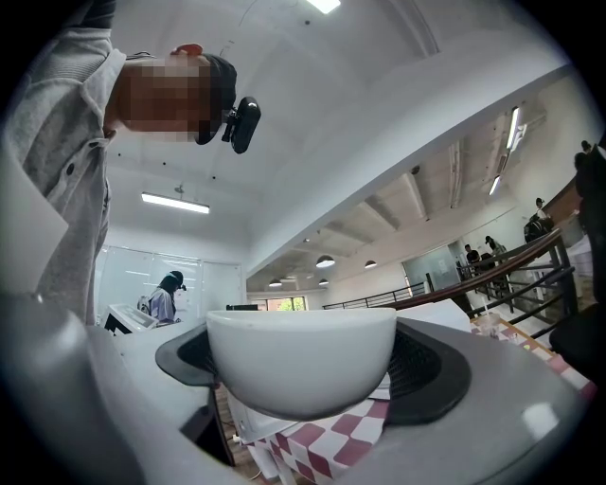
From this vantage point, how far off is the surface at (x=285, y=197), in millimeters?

Around 2887 mm.

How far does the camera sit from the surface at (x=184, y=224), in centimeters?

Approximately 338.9 cm.

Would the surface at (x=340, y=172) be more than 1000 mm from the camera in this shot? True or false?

True

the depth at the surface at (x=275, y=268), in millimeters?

Around 7017 mm.

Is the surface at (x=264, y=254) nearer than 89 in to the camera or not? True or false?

False

